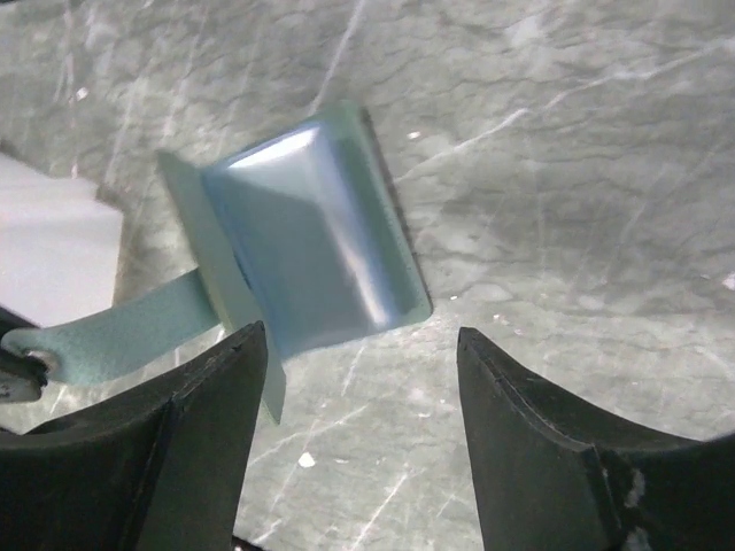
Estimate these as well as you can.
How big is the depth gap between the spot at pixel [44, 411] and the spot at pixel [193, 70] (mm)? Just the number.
116

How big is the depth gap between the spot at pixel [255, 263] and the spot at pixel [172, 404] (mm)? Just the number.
155

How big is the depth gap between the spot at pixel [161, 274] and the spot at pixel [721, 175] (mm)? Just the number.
119

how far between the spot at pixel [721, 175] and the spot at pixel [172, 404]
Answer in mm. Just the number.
191

